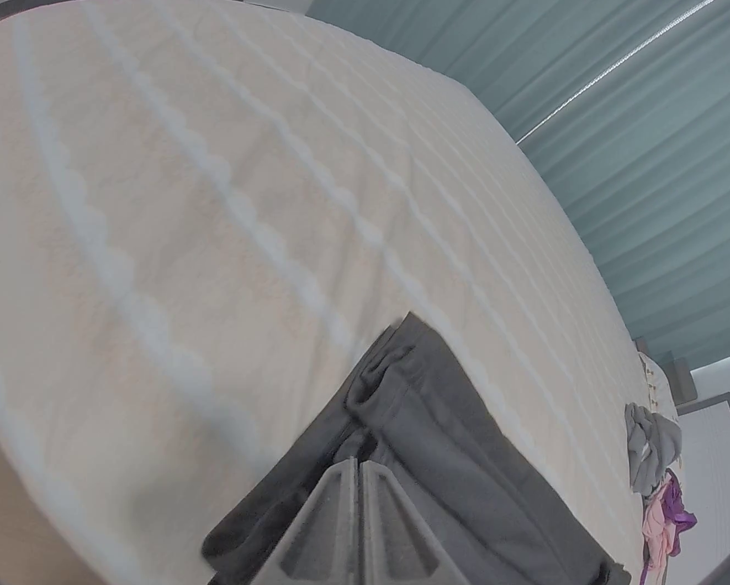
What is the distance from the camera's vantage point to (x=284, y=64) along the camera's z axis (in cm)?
26.4

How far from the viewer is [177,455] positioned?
0.284 feet

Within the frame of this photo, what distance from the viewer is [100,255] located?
0.325 feet

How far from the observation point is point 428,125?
1.368 ft

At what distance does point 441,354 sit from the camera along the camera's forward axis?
16.8 cm

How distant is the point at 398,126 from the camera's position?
34.1cm

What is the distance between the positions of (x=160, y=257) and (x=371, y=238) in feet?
0.449

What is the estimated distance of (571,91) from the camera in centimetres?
103.4

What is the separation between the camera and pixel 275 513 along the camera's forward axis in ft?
0.295

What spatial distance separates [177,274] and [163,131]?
0.340 ft

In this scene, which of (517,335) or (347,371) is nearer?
(347,371)

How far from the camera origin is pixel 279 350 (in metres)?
0.133

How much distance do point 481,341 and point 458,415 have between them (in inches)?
3.57

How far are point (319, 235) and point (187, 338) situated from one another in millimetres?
102

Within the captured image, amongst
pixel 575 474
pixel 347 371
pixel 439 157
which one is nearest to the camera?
pixel 347 371

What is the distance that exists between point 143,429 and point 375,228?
0.618ft

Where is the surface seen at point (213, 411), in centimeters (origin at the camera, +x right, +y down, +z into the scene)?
(-6.2, 4.8, 10.2)

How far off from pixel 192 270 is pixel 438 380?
5.71 inches

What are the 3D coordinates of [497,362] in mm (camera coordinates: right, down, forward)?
(119, 61, 238)

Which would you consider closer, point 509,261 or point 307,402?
point 307,402

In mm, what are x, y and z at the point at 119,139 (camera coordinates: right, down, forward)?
(-141, -93, 124)

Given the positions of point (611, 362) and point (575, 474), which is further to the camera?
point (611, 362)

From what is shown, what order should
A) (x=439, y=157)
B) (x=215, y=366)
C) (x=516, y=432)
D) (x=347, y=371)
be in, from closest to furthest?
(x=215, y=366) → (x=347, y=371) → (x=516, y=432) → (x=439, y=157)
